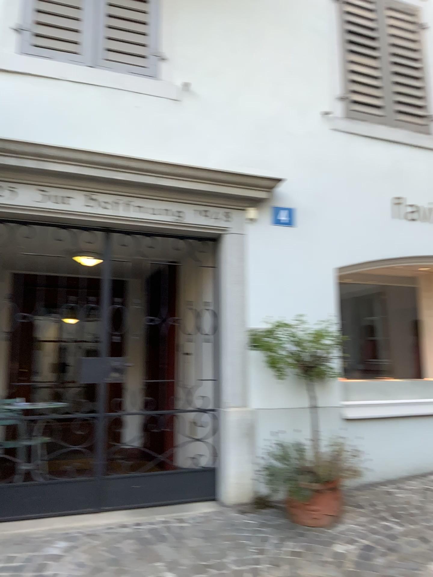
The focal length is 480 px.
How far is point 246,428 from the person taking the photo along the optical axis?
3.41m

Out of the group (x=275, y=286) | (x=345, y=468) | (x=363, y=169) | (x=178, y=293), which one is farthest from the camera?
(x=178, y=293)

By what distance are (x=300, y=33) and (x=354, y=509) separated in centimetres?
381

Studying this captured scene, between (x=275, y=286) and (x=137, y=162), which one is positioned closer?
(x=137, y=162)

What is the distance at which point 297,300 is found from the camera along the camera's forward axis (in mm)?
3723

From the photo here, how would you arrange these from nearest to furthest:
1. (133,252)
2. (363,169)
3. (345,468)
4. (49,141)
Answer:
(345,468) → (49,141) → (363,169) → (133,252)

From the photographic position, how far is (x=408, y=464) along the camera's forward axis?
3797mm

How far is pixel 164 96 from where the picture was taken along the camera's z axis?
3646mm

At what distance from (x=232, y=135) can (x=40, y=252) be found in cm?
204

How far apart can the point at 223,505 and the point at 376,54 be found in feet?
13.2

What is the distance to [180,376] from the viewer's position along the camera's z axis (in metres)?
4.86

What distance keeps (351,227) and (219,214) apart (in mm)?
1167

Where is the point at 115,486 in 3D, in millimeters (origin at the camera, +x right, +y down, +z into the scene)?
(-675, 1374, 3238)

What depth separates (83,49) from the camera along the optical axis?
11.6 ft

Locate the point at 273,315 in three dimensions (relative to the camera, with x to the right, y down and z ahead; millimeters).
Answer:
(431, 250, 3627)

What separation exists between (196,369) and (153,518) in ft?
5.87

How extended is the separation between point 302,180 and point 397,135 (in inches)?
43.4

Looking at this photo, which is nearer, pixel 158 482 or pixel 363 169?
pixel 158 482

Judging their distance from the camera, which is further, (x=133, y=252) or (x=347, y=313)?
(x=133, y=252)

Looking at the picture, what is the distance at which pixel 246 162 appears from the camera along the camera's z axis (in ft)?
12.4

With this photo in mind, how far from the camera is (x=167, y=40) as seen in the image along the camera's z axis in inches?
148

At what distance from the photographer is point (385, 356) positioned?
4039 millimetres

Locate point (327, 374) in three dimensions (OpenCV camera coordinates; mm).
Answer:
(841, 694, 3639)
